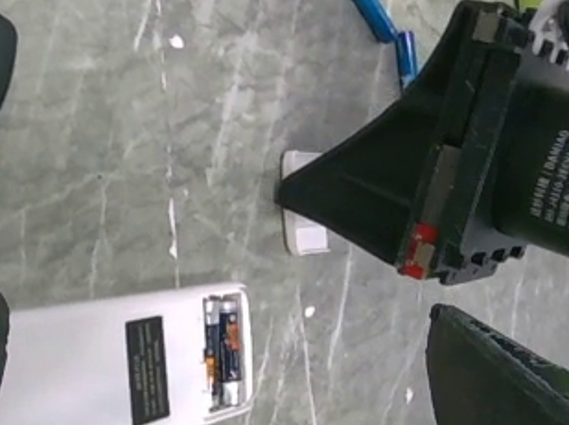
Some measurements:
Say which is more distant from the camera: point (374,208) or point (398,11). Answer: Point (398,11)
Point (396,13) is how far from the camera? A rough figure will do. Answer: 433 millimeters
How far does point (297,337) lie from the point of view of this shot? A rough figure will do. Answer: 344 millimeters
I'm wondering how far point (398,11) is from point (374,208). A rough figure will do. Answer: 186 millimeters
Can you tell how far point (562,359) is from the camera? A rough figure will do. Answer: 616 millimeters
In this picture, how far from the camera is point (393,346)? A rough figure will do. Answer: 409 millimeters
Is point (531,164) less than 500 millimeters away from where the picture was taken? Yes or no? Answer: Yes
